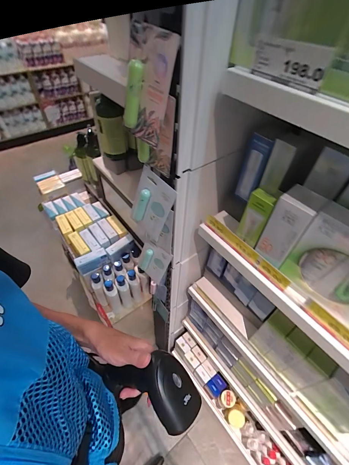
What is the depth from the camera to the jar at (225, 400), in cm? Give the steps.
Edges: (216, 400), (236, 400)
Actual size across the line of sight ≈ 8.9 cm
Apparent size = 236 − 216 = 20 px
Focal length ≈ 230 px
Depth = focal length × actual size / apparent size = 230 × 8.9 / 20 = 102.3 cm
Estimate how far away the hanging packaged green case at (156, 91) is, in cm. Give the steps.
Edges: (157, 26), (150, 146)
Actual size across the line of sight ≈ 15.2 cm
Apparent size = √((157 − 150)² + (146 − 26)²) = 120 px
Depth = focal length × actual size / apparent size = 230 × 15.2 / 120 = 29.1 cm
